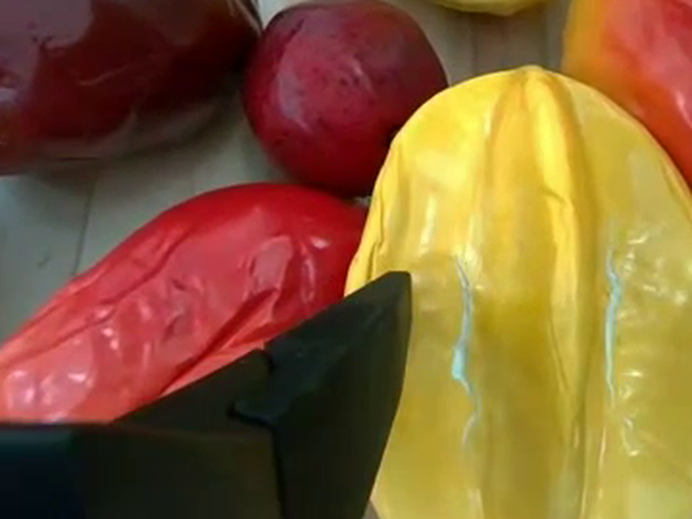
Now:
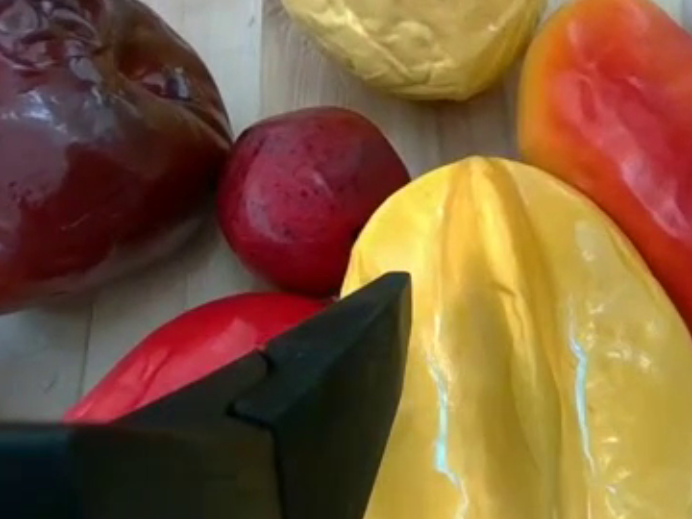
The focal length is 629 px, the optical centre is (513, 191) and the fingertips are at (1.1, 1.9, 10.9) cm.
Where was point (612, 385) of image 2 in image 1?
[643, 318]
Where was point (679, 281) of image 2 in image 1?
out of view
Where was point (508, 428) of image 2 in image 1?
[536, 340]
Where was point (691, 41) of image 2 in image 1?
out of view
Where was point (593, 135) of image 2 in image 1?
[649, 61]
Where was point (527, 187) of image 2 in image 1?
[581, 104]
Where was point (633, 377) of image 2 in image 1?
[666, 314]
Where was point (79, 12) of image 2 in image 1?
out of view
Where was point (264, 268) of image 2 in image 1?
[290, 158]
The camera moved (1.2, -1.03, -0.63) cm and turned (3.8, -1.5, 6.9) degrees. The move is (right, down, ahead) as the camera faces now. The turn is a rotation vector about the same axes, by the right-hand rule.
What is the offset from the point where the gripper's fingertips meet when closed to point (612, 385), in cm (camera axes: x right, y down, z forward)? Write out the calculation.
Match in image 1: (643, 318)
Lens distortion: small
With the camera's turn undone = (643, 318) rotated by (-3.8, 1.5, -6.9) degrees = (680, 345)
Disparity in x = 680 - 612 = 68 px
Pixels from centre = 680 - 513 = 167 px
Depth = (focal length * move right - pixels from centre * move ahead) / disparity = (629 * 1.2 - 167 * (-0.63)) / 68 = (754.8 - (-105.21)) / 68 = 860.01 / 68 = 12.6 cm
Right of the camera = (x - centre x) * depth / focal length = (612 - 513) * 12.6 / 629 = 2.0 cm
Down from the camera = (y - centre y) * depth / focal length = (385 - 191) * 12.6 / 629 = 3.9 cm
Offset = (right, down, depth) - fingertips = (2.0, 3.9, 12.6) - (1.1, 1.9, 10.9) = (0.9, 2.0, 1.7) cm
Between the fingers? no
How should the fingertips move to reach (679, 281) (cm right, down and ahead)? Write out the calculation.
Match in image 1: out of view, so can't triangulate
Estimated depth ≈ 13.4 cm
Right of the camera = (x - centre x) * depth / focal length = (679 - 513) * 13.4 / 629 = 3.5 cm
Down from the camera = (y - centre y) * depth / focal length = (281 - 191) * 13.4 / 629 = 1.9 cm
Offset = (right, down, depth) - fingertips = (3.5, 1.9, 13.4) - (1.1, 1.9, 10.9) = (2.4, 0.0, 2.5) cm
Between the fingers? no
